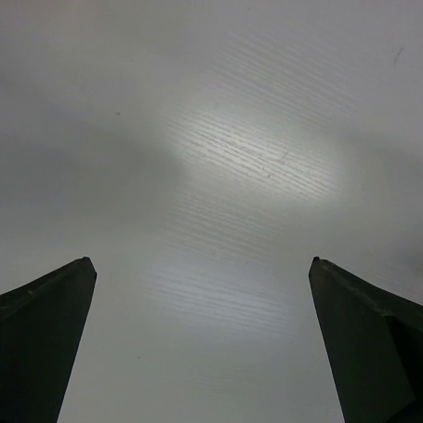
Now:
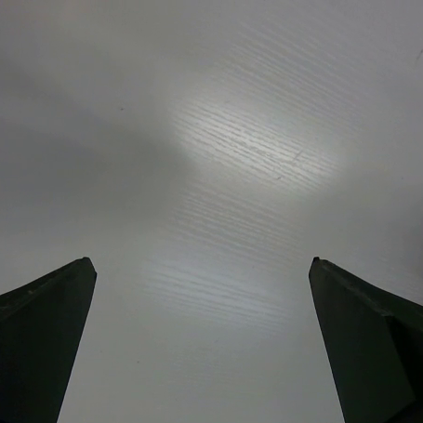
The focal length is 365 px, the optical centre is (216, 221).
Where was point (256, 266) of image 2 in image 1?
[250, 262]
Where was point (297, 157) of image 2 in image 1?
[285, 156]
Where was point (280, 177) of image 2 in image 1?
[270, 175]
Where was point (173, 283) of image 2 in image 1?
[171, 279]
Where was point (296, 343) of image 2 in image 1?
[292, 338]
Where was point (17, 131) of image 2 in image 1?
[20, 136]
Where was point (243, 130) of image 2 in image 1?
[232, 131]
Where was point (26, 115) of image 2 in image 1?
[29, 121]
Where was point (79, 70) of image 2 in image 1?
[77, 78]
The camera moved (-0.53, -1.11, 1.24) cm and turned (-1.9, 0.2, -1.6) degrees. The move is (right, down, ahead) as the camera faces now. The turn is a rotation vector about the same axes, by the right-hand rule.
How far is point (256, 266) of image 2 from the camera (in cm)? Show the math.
In image 1: (250, 262)
Lens distortion: small
With the camera's turn undone = (250, 262) rotated by (1.9, -0.2, 1.6) degrees = (248, 251)
Disparity in y = 251 - 266 = -15 px
Pixels from centre = 251 - 221 = 30 px
Depth = (focal length * move down - pixels from centre * move ahead) / disparity = (365 * (-1.11) - 30 * 1.24) / (-15) = (-405.15 - 37.2) / (-15) = -442.35 / (-15) = 29.5 cm
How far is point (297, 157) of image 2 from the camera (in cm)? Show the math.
In image 1: (285, 156)
Lens distortion: small
With the camera's turn undone = (285, 156) rotated by (1.9, -0.2, 1.6) degrees = (286, 145)
Disparity in y = 145 - 157 = -12 px
Pixels from centre = 145 - 221 = -76 px
Depth = (focal length * move down - pixels from centre * move ahead) / disparity = (365 * (-1.11) - (-76) * 1.24) / (-12) = (-405.15 - (-94.24)) / (-12) = -310.91 / (-12) = 25.9 cm
